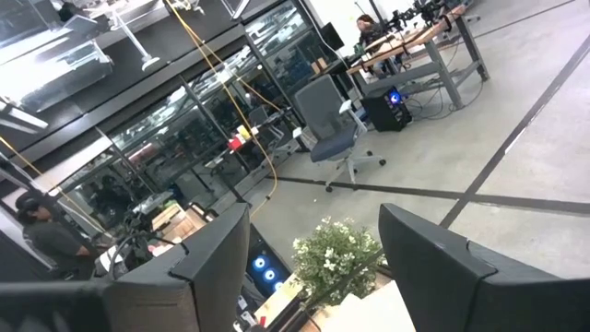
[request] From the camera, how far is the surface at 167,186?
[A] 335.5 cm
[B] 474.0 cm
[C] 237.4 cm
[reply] [B] 474.0 cm
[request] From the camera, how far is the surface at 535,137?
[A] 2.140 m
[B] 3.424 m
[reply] [A] 2.140 m
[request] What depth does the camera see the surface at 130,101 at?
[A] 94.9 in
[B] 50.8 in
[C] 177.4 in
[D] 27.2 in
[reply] [C] 177.4 in
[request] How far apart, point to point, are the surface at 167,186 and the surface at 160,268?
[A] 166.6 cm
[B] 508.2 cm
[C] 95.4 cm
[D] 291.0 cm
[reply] [B] 508.2 cm
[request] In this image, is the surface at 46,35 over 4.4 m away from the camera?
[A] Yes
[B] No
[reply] [B] No
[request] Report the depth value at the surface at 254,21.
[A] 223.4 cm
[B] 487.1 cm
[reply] [B] 487.1 cm
